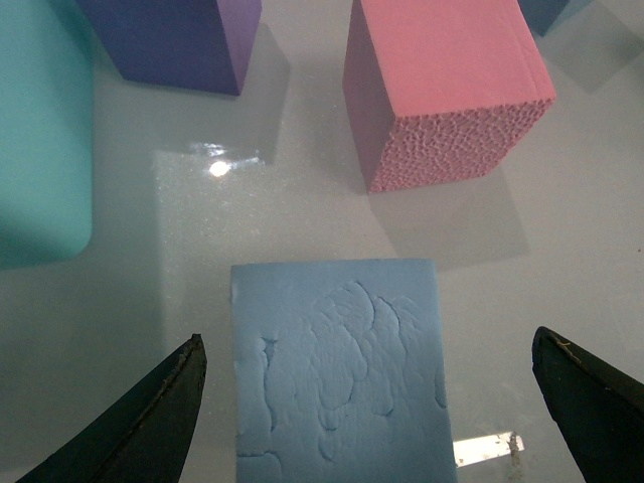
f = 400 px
Operator: What is the distance between the camera and the spot at pixel (483, 415), in centimeters? Leave out the unit.
Robot: 16.3
Operator: What's the camera depth reading for the spot at pixel (284, 314), in centimeters? Leave out the unit.
Robot: 11.0
Operator: Distance of the spot at pixel (292, 445) relative to the spot at pixel (537, 347), in centimeters? Leave out the unit.
Robot: 6.6
Operator: Camera-to-spot at pixel (537, 347) range, in centimeters? Leave out the unit.
Robot: 9.9
Operator: What's the distance to the spot at pixel (292, 445) from the camera position, in centimeters? Leave out the unit.
Robot: 10.0
Operator: depth from camera for the spot at pixel (211, 203)
Answer in centimeters. Leave out the unit.
Robot: 18.7
Operator: Work out how far the spot at pixel (292, 255) is from the camera's viewpoint. Answer in centimeters. Leave out the unit.
Robot: 18.1
